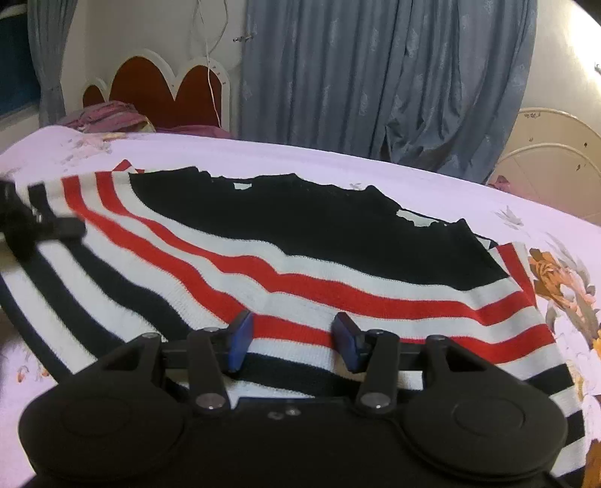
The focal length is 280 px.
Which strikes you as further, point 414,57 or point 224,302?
point 414,57

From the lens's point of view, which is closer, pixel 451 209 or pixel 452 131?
pixel 451 209

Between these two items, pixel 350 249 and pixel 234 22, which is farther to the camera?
pixel 234 22

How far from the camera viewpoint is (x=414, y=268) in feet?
0.68

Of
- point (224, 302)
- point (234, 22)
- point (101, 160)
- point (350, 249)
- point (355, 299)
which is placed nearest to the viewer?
point (224, 302)

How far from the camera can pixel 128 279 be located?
0.498 feet

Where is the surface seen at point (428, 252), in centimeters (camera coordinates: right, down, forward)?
(11.5, -0.3, 22.4)

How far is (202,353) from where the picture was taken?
80mm

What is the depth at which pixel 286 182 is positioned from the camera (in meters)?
0.30

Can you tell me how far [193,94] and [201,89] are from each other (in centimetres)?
6.2

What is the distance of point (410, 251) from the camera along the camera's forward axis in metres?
0.22

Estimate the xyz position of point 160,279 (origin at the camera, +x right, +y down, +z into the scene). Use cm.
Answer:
(-8.2, 1.4, 15.6)

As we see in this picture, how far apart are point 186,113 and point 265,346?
66.79 inches

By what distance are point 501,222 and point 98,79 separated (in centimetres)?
240.1

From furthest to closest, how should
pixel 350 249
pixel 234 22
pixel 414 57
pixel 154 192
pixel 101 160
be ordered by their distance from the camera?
pixel 234 22, pixel 414 57, pixel 101 160, pixel 154 192, pixel 350 249

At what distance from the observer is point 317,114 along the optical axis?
1.28 meters

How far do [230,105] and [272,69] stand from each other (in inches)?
12.88

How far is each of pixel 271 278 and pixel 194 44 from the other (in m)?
1.72

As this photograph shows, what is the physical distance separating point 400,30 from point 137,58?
1583 millimetres

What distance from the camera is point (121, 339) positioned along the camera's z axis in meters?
0.12

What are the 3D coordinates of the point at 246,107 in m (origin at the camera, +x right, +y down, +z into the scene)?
(-0.263, -0.796, 1.326)

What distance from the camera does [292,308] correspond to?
16.3cm

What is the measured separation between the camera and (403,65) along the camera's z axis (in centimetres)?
100.3
